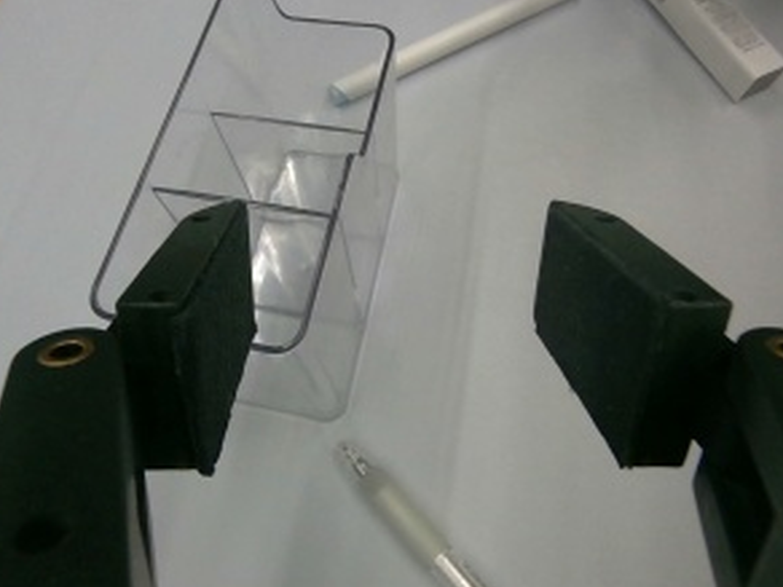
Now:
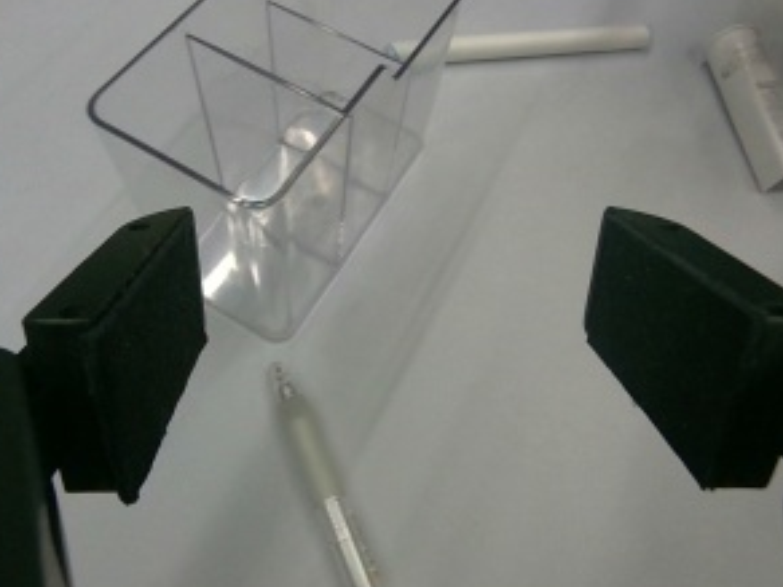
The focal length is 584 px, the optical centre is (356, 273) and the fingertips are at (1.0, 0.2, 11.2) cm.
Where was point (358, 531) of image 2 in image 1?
[476, 580]
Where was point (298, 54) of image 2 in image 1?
[257, 143]
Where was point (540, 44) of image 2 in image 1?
[472, 32]
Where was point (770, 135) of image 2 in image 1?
[725, 45]
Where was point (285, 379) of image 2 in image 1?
[355, 455]
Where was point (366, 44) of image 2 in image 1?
[322, 125]
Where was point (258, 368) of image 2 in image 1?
[325, 451]
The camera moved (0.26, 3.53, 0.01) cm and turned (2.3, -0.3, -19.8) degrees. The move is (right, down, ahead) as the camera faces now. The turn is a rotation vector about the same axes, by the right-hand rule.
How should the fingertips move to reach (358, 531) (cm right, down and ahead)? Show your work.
Same point in image 1: (476, 580)
Lens distortion: small
Corrected for the turn = (476, 580) rotated by (-2.3, 0.3, 19.8) degrees = (364, 634)
Shift in y = 634 − 531 = 103 px
Pixels from centre = 634 − 273 = 361 px
Depth = (focal length × move down − pixels from centre × move ahead) / shift = (584 × 3.53 − 361 × 0.01) / 103 = (2061.52 − 3.61) / 103 = 2057.91 / 103 = 20.0 cm
Right of the camera = (x − centre x) × depth / focal length = (358 − 356) × 20.0 / 584 = 0.1 cm
Down from the camera = (y − centre y) × depth / focal length = (531 − 273) × 20.0 / 584 = 8.8 cm
Offset = (right, down, depth) − fingertips = (0.1, 8.8, 20.0) − (1.0, 0.2, 11.2) = (-0.9, 8.6, 8.8) cm
Is that point where the fingertips would close? no
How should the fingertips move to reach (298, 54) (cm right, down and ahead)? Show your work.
Same point in image 1: (257, 143)
Lens distortion: small
Corrected for the turn = (257, 143) rotated by (-2.3, 0.3, 19.8) degrees = (306, 142)
Shift in y = 142 − 54 = 88 px
Pixels from centre = 142 − 273 = -131 px
Depth = (focal length × move down − pixels from centre × move ahead) / shift = (584 × 3.53 − (-131) × 0.01) / 88 = (2061.52 − (-1.31)) / 88 = 2062.83 / 88 = 23.4 cm
Right of the camera = (x − centre x) × depth / focal length = (298 − 356) × 23.4 / 584 = -2.3 cm
Down from the camera = (y − centre y) × depth / focal length = (54 − 273) × 23.4 / 584 = -8.8 cm
Offset = (right, down, depth) − fingertips = (-2.3, -8.8, 23.4) − (1.0, 0.2, 11.2) = (-3.3, -9.0, 12.2) cm
Is that point where the fingertips would close? no
